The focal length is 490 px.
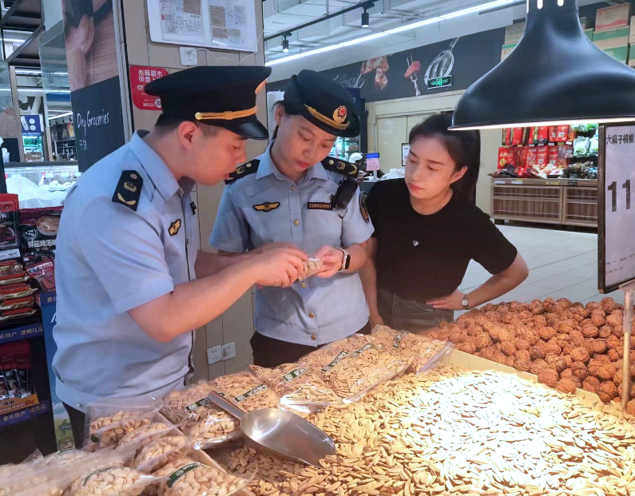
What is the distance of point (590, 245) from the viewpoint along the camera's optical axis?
303 inches

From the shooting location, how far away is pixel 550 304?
75.2 inches

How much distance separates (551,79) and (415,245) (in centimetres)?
98

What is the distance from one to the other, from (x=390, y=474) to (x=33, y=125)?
7.28 meters

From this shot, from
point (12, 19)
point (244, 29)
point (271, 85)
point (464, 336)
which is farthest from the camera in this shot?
point (271, 85)

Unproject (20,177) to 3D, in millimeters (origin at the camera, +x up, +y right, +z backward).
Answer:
(513, -2170, -3588)

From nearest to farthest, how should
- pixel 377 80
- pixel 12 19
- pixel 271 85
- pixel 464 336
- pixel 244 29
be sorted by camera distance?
1. pixel 464 336
2. pixel 244 29
3. pixel 12 19
4. pixel 377 80
5. pixel 271 85

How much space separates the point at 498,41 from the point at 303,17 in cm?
414

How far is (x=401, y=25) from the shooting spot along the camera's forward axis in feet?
34.8

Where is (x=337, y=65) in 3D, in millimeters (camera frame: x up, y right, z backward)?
(5274, 578, -14227)

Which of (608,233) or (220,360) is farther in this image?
(220,360)

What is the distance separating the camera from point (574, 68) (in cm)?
123

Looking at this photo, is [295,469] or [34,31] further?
[34,31]

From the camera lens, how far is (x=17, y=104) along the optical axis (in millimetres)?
4418

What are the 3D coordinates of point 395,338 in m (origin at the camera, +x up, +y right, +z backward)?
(-0.30, 0.26, -1.66)

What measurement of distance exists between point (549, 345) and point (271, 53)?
13470mm

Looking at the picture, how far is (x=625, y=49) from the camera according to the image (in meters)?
8.50

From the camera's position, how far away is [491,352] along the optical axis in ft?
5.27

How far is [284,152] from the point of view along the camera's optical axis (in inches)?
68.1

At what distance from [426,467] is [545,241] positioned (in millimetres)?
7977

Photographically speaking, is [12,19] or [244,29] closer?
[244,29]

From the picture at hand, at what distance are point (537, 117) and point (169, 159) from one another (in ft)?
3.07

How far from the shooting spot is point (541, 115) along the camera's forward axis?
3.93 feet
